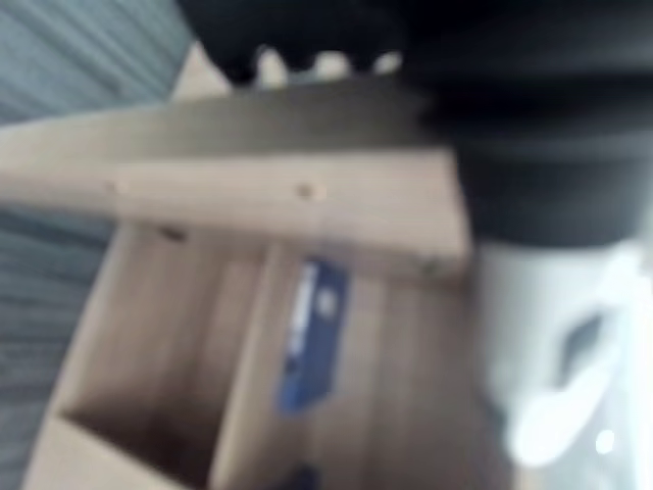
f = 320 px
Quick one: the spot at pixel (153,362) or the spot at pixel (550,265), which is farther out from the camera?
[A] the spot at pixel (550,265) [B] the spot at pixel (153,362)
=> B
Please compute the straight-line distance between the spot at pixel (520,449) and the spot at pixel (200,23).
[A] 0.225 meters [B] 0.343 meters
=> A
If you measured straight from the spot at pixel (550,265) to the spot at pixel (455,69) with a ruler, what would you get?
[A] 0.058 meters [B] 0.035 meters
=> A
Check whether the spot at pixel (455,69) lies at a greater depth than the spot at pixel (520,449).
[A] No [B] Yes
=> A
